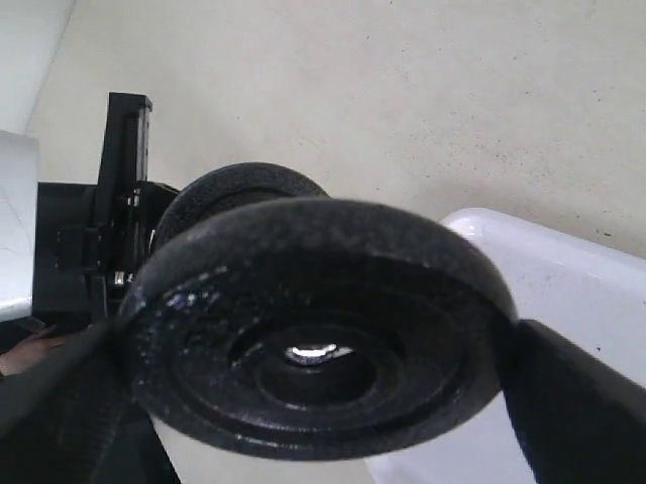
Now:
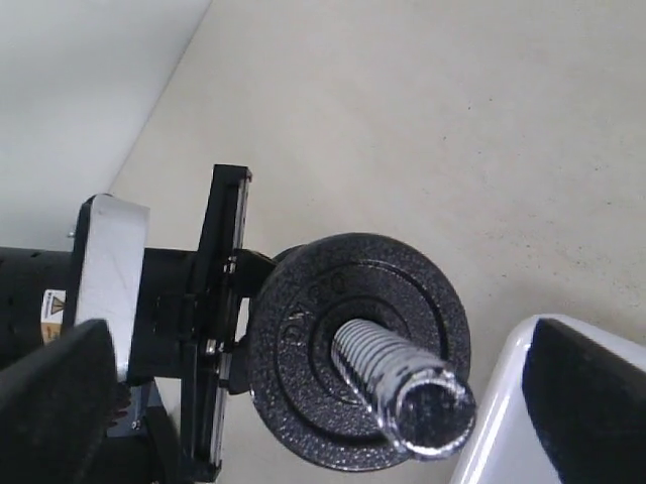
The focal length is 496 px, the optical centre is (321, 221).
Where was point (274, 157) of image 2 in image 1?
[195, 74]
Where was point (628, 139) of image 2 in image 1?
[545, 23]
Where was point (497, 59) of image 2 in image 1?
out of view
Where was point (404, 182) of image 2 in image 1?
[329, 89]
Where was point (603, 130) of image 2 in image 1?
[521, 16]
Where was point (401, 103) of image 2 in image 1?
[321, 2]
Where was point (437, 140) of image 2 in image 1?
[360, 41]
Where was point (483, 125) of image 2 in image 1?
[405, 20]
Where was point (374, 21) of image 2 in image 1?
out of view
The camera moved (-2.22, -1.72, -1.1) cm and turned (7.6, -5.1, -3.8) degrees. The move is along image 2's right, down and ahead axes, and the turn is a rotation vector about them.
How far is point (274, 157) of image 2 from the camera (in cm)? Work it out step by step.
Match in image 1: (195, 74)
Lens distortion: small
Without the rotation = (195, 74) rotated by (-7.6, 5.1, 3.8) degrees = (252, 139)
Disparity in x = 252 − 274 = -22 px
Pixels from centre = 252 − 321 = -69 px
Depth = (focal length × move right − pixels from centre × move ahead) ÷ disparity = (496 × (-2.22) − (-69) × (-1.1)) ÷ (-22) = (-1101.12 − 75.9) ÷ (-22) = -1177.02 ÷ (-22) = 53.5 cm
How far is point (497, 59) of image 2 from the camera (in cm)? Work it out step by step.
Match in image 1: out of view, so can't triangulate
Depth ≈ 37.4 cm
